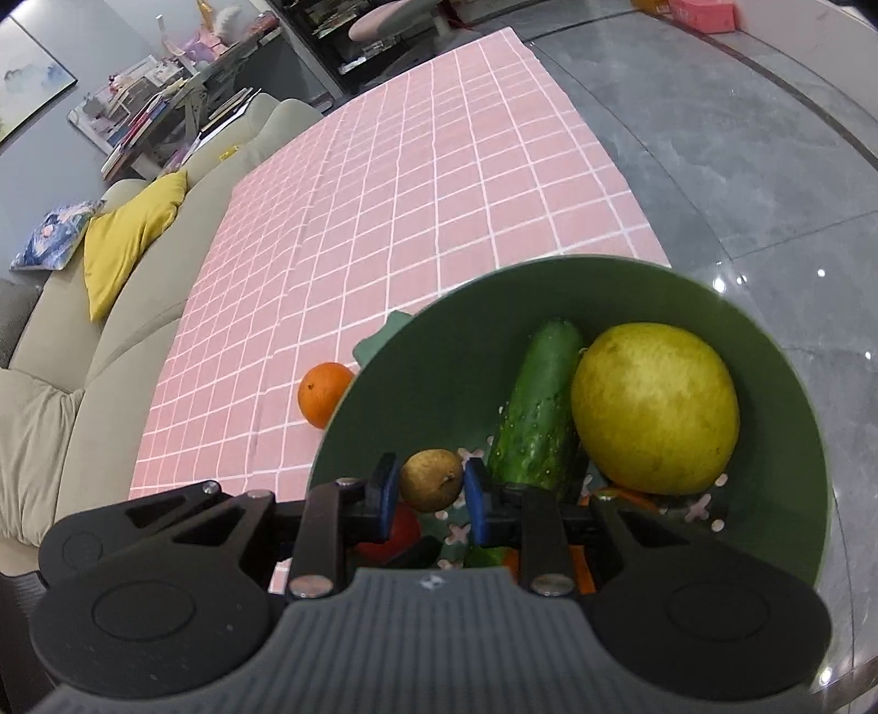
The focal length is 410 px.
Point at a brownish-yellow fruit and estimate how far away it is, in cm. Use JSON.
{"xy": [431, 479], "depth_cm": 12.6}
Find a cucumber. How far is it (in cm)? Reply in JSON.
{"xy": [535, 445], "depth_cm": 15.7}
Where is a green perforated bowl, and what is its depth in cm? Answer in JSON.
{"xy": [434, 388], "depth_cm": 20.0}
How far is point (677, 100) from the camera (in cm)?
82.6
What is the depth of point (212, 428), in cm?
37.6
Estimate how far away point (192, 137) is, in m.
1.374
